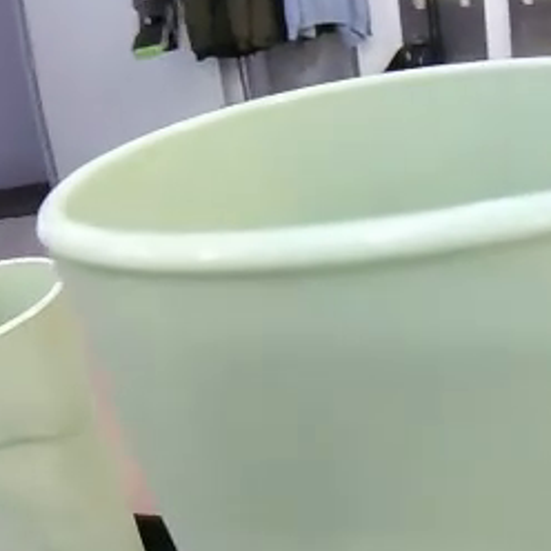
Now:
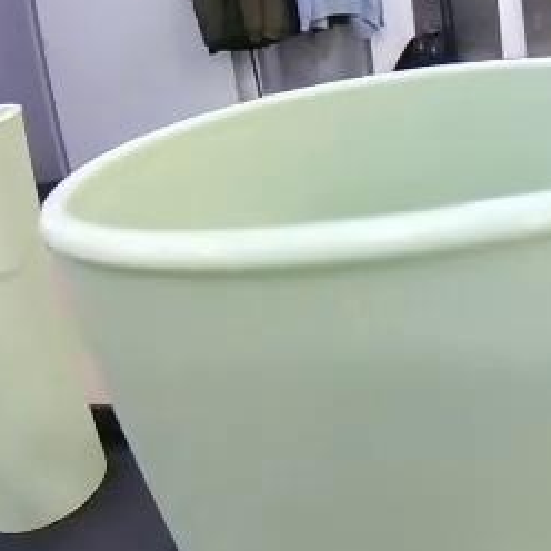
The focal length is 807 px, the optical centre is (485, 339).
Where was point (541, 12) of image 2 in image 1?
[527, 24]
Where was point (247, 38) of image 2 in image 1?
[235, 45]
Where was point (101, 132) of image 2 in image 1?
[87, 136]
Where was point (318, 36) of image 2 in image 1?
[306, 45]
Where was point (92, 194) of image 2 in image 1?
on the gripper
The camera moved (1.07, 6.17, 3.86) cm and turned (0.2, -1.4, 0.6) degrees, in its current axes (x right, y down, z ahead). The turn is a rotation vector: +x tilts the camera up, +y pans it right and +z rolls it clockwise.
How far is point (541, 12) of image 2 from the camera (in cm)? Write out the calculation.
Same point in image 1: (527, 24)
Lens distortion: too large to triangulate
Estimated depth ~ 361.8 cm
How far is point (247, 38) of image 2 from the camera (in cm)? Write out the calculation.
Same point in image 1: (235, 45)
Lens distortion: too large to triangulate
Estimated depth ~ 346.4 cm
